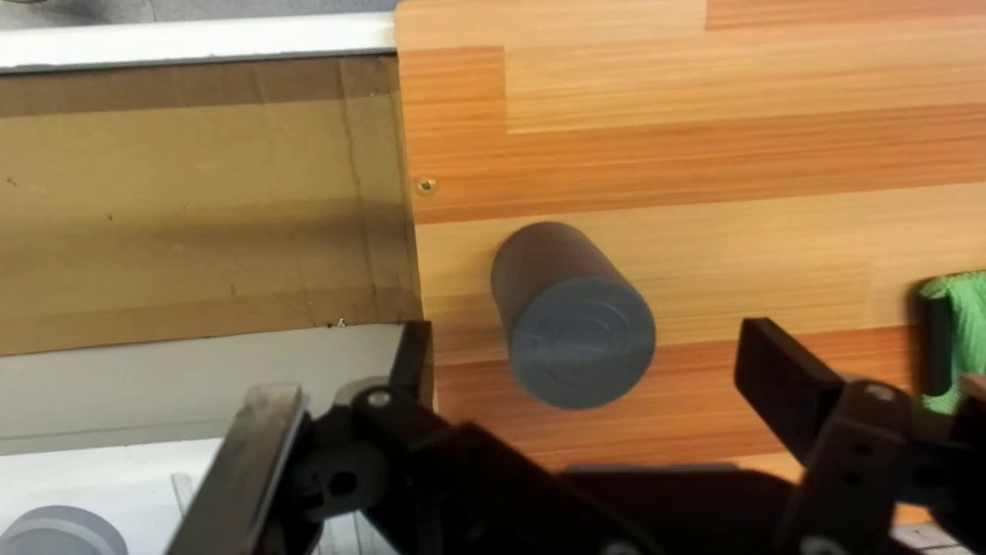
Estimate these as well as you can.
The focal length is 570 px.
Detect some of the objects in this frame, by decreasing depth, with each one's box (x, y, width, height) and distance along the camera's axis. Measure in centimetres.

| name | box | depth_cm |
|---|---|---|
| cardboard box | [0, 56, 420, 299] | 29.1 |
| gray round lid | [509, 277, 147, 132] | 15.8 |
| dark gray cylinder | [491, 222, 165, 187] | 15.8 |

